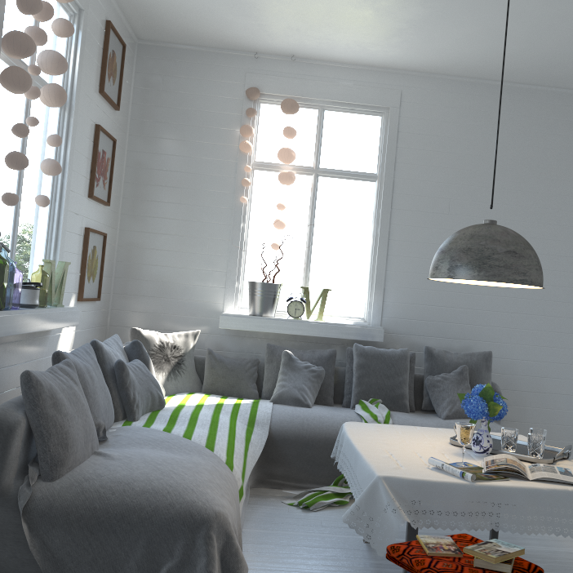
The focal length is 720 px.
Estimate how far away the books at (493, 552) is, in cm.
257.3
